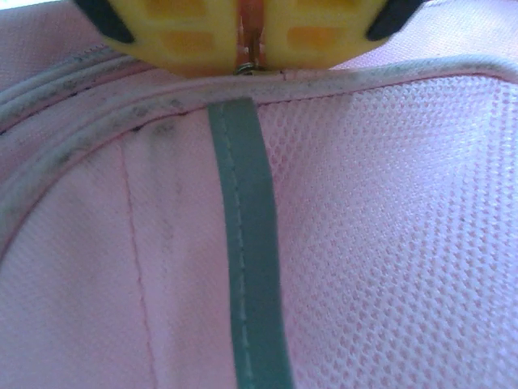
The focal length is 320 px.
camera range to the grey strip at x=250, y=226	65 mm
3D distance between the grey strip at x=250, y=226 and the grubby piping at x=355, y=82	42 mm
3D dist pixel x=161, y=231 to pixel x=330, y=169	39 mm
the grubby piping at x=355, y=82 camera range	75 mm
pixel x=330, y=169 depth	71 mm
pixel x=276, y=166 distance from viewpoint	70 mm
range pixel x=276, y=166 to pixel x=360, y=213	20 mm
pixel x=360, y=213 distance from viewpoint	67 mm
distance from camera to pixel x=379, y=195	69 mm
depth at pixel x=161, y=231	68 mm
